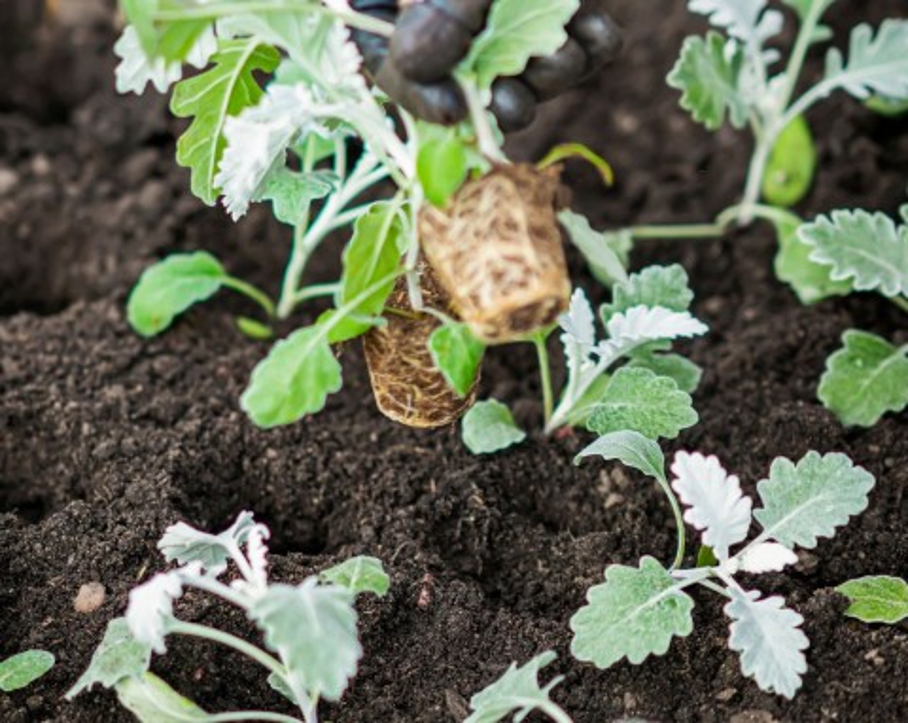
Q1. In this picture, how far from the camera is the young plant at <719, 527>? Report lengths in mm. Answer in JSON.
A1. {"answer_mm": 532}

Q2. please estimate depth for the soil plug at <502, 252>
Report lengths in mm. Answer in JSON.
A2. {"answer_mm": 475}

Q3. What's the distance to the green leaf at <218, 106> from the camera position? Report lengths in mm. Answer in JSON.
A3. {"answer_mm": 555}

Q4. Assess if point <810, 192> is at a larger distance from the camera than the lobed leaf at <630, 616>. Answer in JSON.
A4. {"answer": true}

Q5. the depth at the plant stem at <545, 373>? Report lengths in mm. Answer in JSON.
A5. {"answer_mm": 584}

